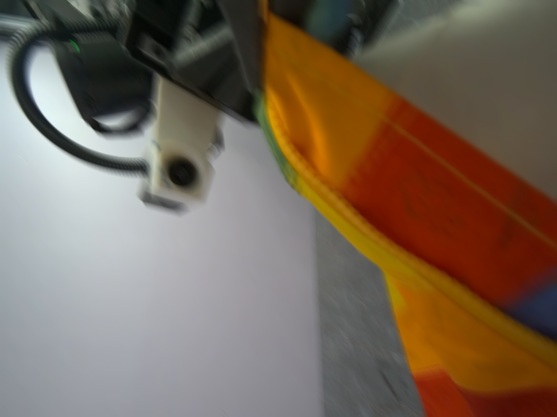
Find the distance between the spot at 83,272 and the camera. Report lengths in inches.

19.7

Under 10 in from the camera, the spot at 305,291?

no

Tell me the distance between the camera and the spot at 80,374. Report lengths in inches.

17.6

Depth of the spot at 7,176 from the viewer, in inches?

20.9

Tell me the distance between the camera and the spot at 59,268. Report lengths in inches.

19.5

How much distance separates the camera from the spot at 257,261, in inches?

22.3

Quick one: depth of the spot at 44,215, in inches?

20.5

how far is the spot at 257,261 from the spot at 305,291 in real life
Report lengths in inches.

5.1

